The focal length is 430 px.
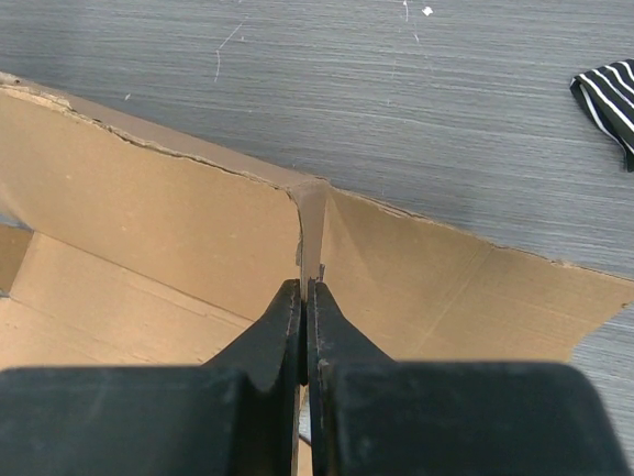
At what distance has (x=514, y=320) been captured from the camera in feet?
0.833

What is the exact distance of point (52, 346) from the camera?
347 mm

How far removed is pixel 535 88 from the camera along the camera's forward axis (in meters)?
0.327

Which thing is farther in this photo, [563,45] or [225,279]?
[563,45]

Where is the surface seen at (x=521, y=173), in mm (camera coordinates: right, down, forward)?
(151, -48, 320)

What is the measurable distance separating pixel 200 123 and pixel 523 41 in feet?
0.867

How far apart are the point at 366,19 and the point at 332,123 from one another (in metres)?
0.093

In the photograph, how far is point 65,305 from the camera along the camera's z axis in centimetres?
35.1

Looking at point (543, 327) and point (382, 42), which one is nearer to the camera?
point (543, 327)

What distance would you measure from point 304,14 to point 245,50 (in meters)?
0.058

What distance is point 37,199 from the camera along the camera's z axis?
306 mm

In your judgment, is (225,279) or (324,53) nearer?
(225,279)

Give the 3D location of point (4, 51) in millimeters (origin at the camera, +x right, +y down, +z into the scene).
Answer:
(-291, -174, 391)

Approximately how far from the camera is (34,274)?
14.07 inches

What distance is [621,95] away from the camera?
302 mm

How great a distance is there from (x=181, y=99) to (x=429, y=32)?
0.690ft

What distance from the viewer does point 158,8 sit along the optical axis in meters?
0.377

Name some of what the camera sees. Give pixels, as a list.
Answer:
- box (160, 214)
